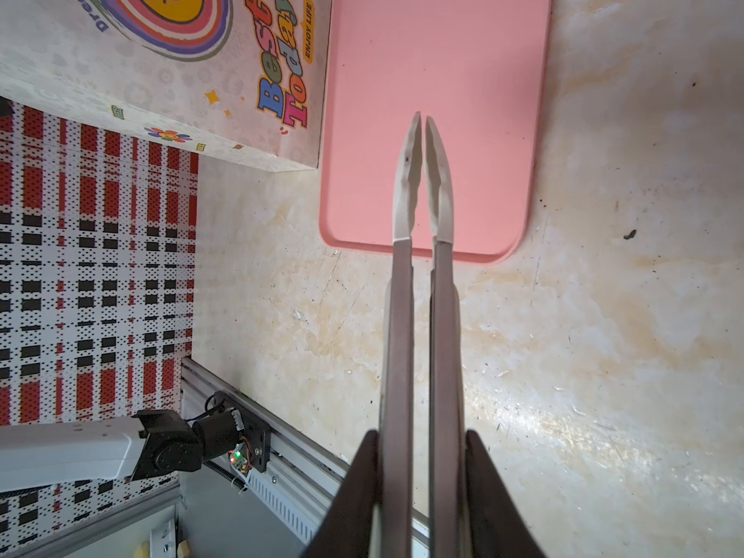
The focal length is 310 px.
The horizontal and vertical correction to target the pink tray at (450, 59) is 4 cm right and 12 cm up.
